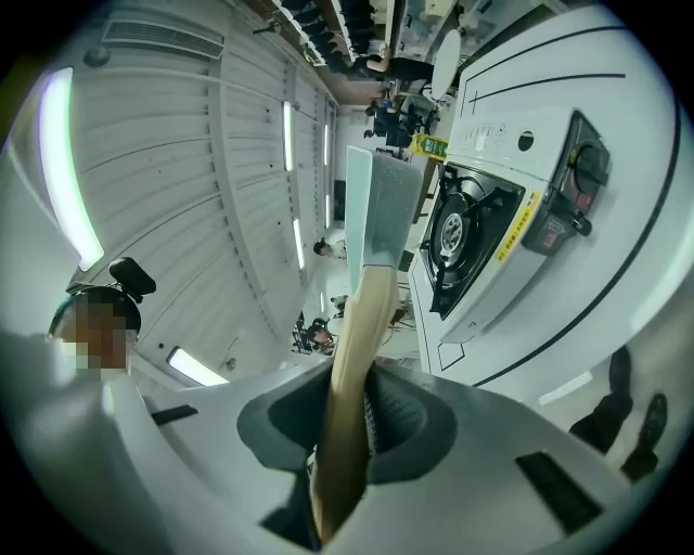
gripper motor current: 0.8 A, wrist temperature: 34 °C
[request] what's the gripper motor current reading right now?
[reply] it's 0.8 A
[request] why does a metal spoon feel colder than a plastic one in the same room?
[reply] metal conducts heat away from your hand faster than plastic does.
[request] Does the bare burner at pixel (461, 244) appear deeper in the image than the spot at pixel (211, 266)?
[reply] No.
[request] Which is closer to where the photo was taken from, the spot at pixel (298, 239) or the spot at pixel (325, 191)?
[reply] The spot at pixel (298, 239).
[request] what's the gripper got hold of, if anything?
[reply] it's holding a light wooden-looking handle with a pale, flat-sided piece at the far end.
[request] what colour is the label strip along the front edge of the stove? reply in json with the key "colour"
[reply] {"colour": "yellow"}
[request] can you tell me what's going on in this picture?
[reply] a fisheye view, turned on its side, shows a gripper holding something by a wooden-looking handle next to a portable gas stove on a white table, with people and ceiling lights in the background.
